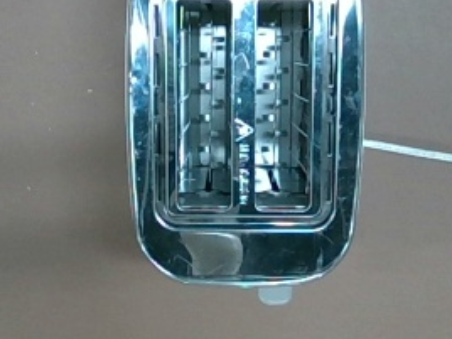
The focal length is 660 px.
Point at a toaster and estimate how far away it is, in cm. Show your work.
Pixel: (248, 98)
Endpoints: (127, 97), (363, 97)
Apparent span = 363 − 127 = 236 px
Physical span ≈ 15.4 cm
Distance = focal length × physical span ÷ apparent span = 660 × 15.4 ÷ 236 = 43.1 cm
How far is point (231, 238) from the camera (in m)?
0.44
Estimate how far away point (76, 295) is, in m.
0.63
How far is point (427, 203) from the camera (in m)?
0.61
